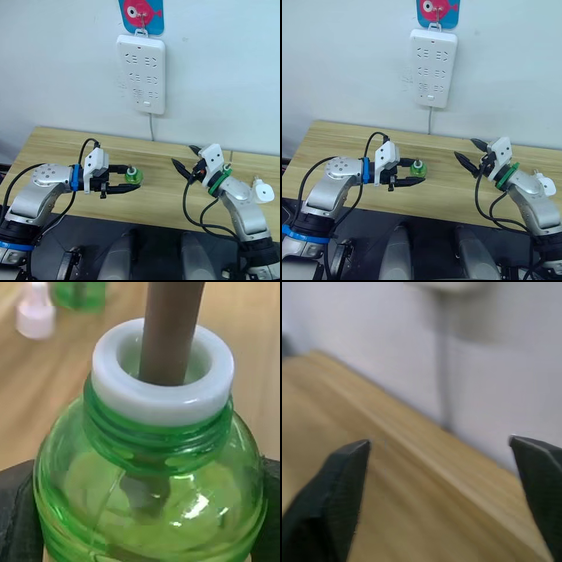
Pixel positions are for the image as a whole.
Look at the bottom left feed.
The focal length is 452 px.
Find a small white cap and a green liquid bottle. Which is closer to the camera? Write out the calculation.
Small white cap: at (36, 314), depth ≈ 31.8 cm
Green liquid bottle: at (149, 514), depth ≈ 7.2 cm
Comparison: 7.2 < 31.8
Closer: green liquid bottle
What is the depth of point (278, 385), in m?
0.34
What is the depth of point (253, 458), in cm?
7.8
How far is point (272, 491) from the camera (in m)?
0.08
